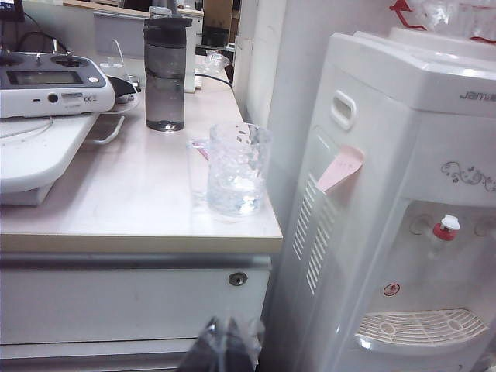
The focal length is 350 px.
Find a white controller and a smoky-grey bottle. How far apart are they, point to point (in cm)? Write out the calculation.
White controller: pixel (50, 81), depth ≈ 47.6 cm
Smoky-grey bottle: pixel (165, 74), depth ≈ 61.1 cm
Offset in the image plane ≈ 13.2 cm
Depth offset = 61.1 − 47.6 = 13.5 cm
Distance = √(offset in the image plane² + depth offset²) = √(13.2² + 13.5²) = 18.9 cm
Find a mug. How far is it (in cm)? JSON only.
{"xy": [236, 171], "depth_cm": 42.4}
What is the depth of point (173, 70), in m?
0.613
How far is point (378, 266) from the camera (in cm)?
46.3
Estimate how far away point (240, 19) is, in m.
0.931
